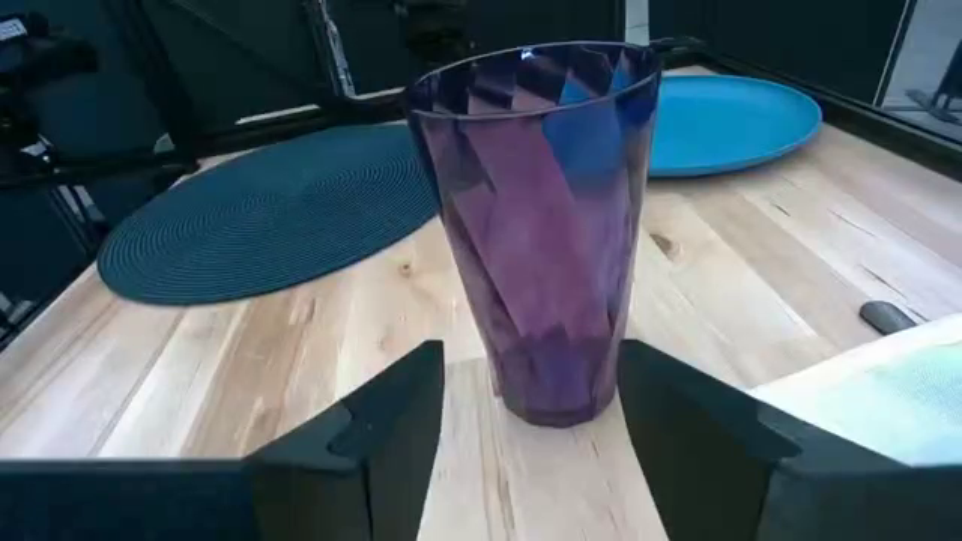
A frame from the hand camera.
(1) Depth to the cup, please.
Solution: 13.3 cm.
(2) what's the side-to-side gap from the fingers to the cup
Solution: 0.3 cm to the right.
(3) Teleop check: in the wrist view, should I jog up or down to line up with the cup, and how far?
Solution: 4.9 cm up.
